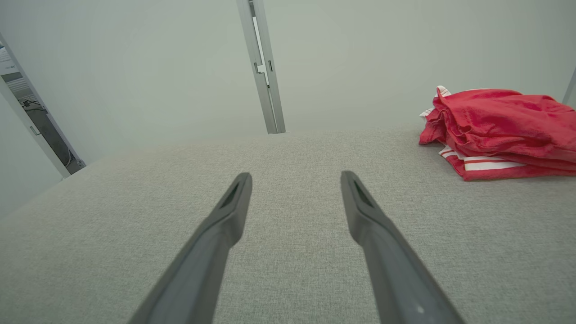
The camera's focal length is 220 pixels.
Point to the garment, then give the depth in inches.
(x=499, y=130), 10 inches

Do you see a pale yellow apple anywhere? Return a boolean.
false

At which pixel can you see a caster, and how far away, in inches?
I don't see any caster in this image.

